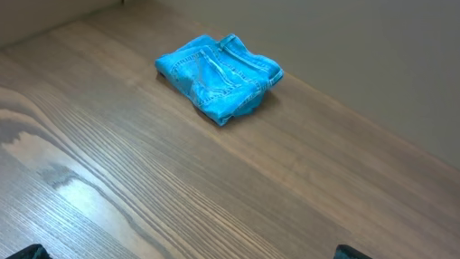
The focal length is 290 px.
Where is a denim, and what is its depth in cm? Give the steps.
Position in the image: (222, 76)
Edge pixels: (187, 44), (259, 103)
Size in pixels = √((259 - 187)² + (103 - 44)²) = 93 px
Actual size ≈ 21.9 cm
Depth = focal length · actual size / size in pixels = 290 · 21.9 / 93 = 68.3 cm
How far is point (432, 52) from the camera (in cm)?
61.4
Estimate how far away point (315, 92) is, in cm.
77.7
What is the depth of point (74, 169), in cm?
47.9
